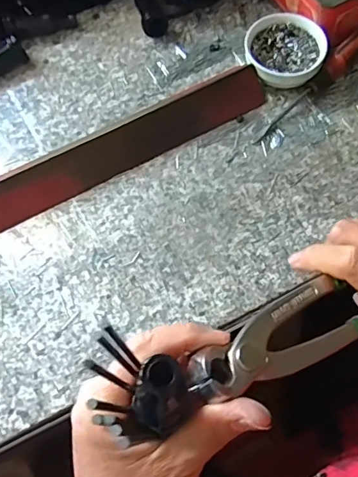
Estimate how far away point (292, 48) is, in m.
0.42
